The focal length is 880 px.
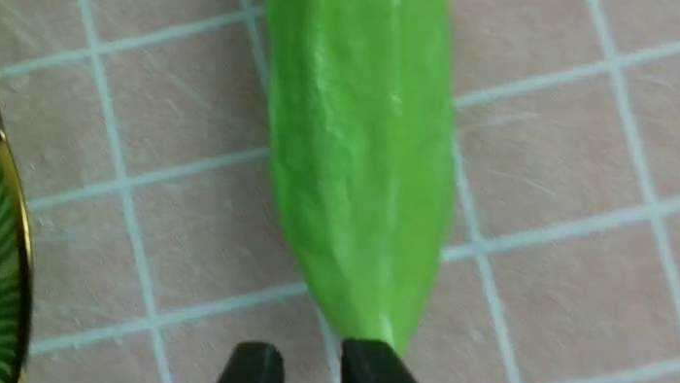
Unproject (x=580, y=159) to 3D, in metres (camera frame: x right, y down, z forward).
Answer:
(0.066, -0.009, 0.249)

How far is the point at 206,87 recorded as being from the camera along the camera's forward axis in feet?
0.832

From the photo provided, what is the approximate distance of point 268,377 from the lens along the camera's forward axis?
0.103m

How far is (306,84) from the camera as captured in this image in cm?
21.0

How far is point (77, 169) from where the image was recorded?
9.96 inches

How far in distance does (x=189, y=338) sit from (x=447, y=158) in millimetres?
91

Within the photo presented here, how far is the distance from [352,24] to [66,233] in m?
0.106

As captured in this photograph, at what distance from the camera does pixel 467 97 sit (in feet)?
0.824

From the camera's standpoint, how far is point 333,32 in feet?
0.685

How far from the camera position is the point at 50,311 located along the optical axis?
252 millimetres

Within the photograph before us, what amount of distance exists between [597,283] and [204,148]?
0.116m

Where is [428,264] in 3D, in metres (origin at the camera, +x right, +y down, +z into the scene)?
(0.021, 0.018, 0.215)

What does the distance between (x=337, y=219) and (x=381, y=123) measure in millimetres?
25

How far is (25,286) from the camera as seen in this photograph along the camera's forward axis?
22.4 centimetres

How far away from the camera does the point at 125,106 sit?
0.254m

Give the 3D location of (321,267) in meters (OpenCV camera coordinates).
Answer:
(-0.005, 0.018, 0.211)

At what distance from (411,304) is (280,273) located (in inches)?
1.94
